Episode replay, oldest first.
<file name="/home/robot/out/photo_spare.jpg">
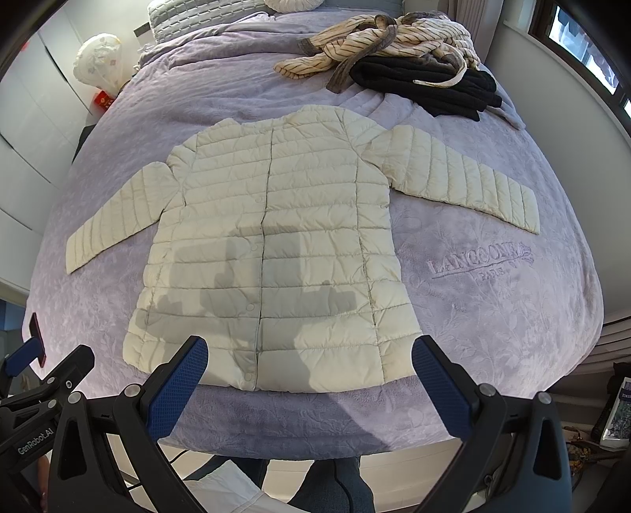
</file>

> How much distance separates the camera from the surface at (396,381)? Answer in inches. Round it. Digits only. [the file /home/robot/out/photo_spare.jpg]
11
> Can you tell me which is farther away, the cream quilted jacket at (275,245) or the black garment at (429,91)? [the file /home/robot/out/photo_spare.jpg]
black garment
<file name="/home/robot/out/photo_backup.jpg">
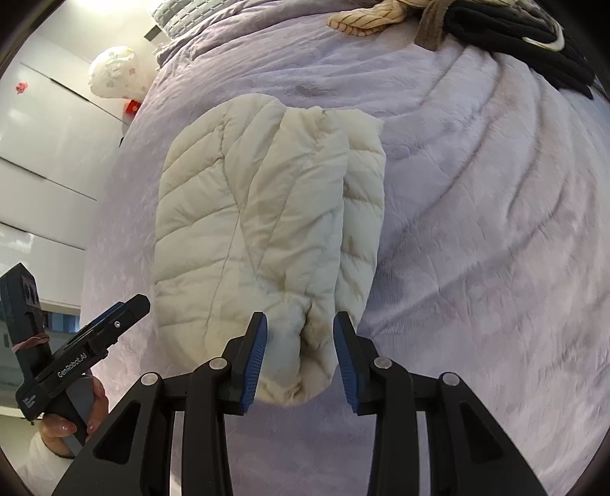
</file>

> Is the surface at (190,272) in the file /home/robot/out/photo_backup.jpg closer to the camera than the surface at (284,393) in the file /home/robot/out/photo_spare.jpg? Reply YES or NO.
YES.
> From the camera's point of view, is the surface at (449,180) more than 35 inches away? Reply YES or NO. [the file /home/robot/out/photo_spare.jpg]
NO.
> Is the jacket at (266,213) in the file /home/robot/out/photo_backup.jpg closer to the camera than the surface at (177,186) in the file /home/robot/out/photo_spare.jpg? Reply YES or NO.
YES.
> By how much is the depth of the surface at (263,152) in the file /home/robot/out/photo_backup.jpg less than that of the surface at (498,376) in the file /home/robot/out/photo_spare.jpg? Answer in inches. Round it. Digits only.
3
